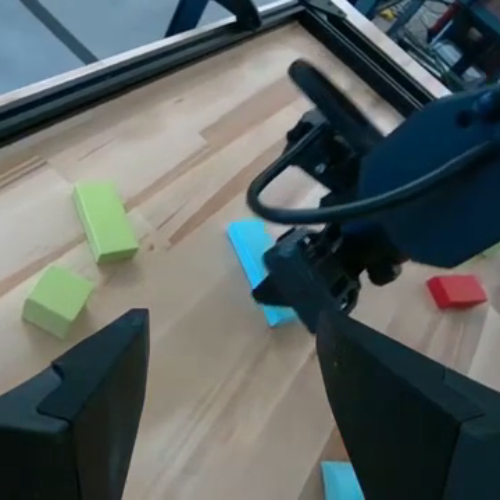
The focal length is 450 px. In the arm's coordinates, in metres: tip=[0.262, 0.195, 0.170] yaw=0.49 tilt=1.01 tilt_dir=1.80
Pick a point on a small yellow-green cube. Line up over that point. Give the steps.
Small yellow-green cube: at (60, 293)
Spot straight below the gripper: (94, 462)
Offset right in the image ≈ -0.037 m
Offset up in the image ≈ 0.084 m
Image right, in the arm's axes = (cos(yaw), sin(yaw)) = (cos(0.49), sin(0.49)) = (0.882, 0.471)
Image up, in the arm's axes = (-sin(yaw), cos(yaw)) = (-0.471, 0.882)
Move = offset right × image right + offset up × image up = -0.037 × (0.882, 0.471) + 0.084 × (-0.471, 0.882) = (-0.072, 0.057) m
Goal = tip + move = (0.262, 0.195) + (-0.072, 0.057) = (0.190, 0.252) m
Distance to move = √((-0.072)² + 0.057²) = 0.092 m
Lined up to begin with (within 0.02 m)? 0.092 ≥ 0.02, so no
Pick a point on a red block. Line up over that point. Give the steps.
Red block: at (457, 292)
Spot straight below the gripper: (94, 462)
Offset right in the image ≈ 0.332 m
Offset up in the image ≈ 0.176 m
Image right, in the arm's axes = (cos(yaw), sin(yaw)) = (cos(0.49), sin(0.49)) = (0.882, 0.471)
Image up, in the arm's axes = (-sin(yaw), cos(yaw)) = (-0.471, 0.882)
Move = offset right × image right + offset up × image up = 0.332 × (0.882, 0.471) + 0.176 × (-0.471, 0.882) = (0.210, 0.312) m
Goal = tip + move = (0.262, 0.195) + (0.210, 0.312) = (0.472, 0.507) m
Distance to move = √(0.210² + 0.312²) = 0.376 m
Lined up to begin with (within 0.02 m)? 0.376 ≥ 0.02, so no
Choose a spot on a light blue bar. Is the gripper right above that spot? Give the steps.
Light blue bar: at (250, 240)
Spot straight below the gripper: (94, 462)
Offset right in the image ≈ 0.103 m
Offset up in the image ≈ 0.173 m
Image right, in the arm's axes = (cos(yaw), sin(yaw)) = (cos(0.49), sin(0.49)) = (0.882, 0.471)
Image up, in the arm's axes = (-sin(yaw), cos(yaw)) = (-0.471, 0.882)
Move = offset right × image right + offset up × image up = 0.103 × (0.882, 0.471) + 0.173 × (-0.471, 0.882) = (0.009, 0.201) m
Goal = tip + move = (0.262, 0.195) + (0.009, 0.201) = (0.271, 0.396) m
Distance to move = √(0.009² + 0.201²) = 0.201 m
Lined up (within 0.02 m)? 0.201 ≥ 0.02, so no
